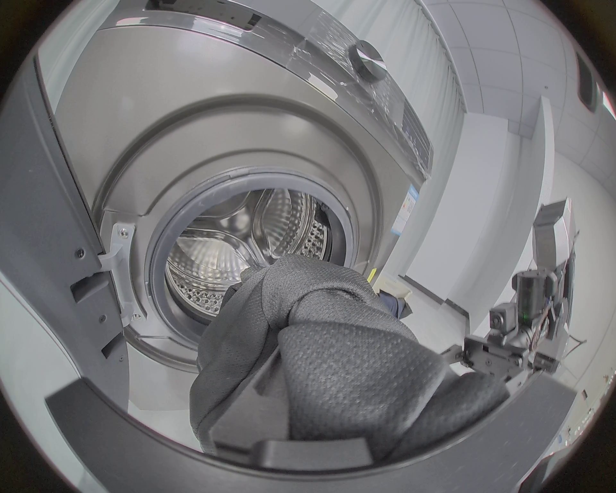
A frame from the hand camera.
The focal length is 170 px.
the point at [385, 198] depth value - 272 millimetres
the point at [288, 114] depth value - 142 millimetres
the point at [221, 234] depth value - 444 millimetres
